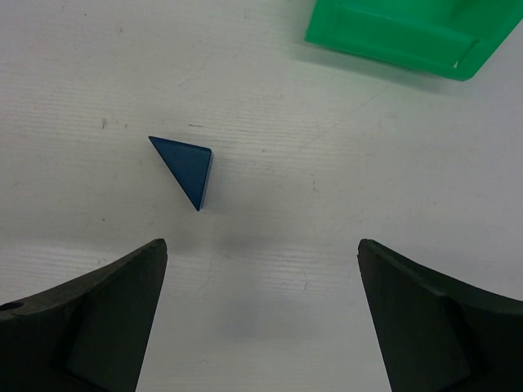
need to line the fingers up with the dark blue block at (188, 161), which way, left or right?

left

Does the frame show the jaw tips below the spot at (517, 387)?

no

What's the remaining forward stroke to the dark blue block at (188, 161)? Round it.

roughly 6 centimetres

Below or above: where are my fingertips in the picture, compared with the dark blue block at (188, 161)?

below

